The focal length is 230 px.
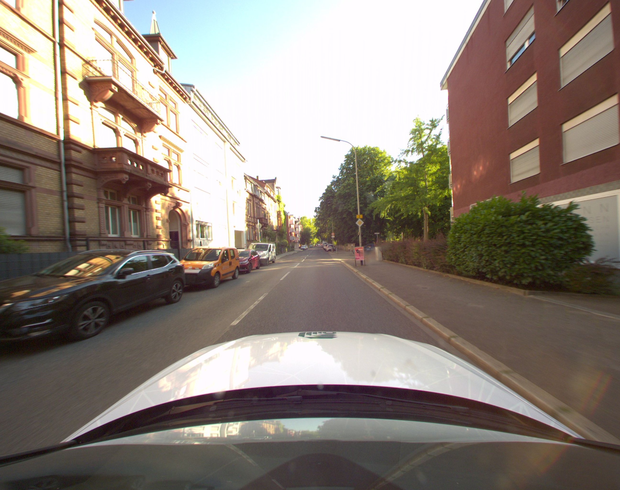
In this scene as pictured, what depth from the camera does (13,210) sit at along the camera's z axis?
783 centimetres

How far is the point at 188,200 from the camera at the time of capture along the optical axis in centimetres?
1817

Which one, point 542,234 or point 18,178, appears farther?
point 18,178

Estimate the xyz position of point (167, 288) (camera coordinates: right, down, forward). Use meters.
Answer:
(-4.25, 1.29, 6.71)

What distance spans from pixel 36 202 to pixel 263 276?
346 inches

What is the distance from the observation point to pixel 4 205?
7633 millimetres

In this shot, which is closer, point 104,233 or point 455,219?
point 455,219

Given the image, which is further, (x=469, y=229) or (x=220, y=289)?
(x=220, y=289)

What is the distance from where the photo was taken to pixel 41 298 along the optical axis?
3897 mm

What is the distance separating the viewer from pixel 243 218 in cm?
3166

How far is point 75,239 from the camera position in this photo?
9309mm

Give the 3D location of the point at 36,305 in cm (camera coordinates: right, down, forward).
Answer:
(-457, 101, 382)

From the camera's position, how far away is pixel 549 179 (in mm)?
9329

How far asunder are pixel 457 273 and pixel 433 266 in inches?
60.3

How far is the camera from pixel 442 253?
9.00 meters

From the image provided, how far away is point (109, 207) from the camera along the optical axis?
11305mm

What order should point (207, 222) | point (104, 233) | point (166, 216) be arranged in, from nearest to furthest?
point (104, 233)
point (166, 216)
point (207, 222)

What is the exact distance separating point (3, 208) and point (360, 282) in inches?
489

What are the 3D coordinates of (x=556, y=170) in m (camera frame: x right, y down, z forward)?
(9.37, -2.80, 9.00)

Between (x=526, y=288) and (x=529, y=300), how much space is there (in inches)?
58.9

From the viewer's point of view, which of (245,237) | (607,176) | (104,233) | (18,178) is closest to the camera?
(607,176)

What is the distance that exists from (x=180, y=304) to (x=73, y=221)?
6845 mm

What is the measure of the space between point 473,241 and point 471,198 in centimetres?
1082
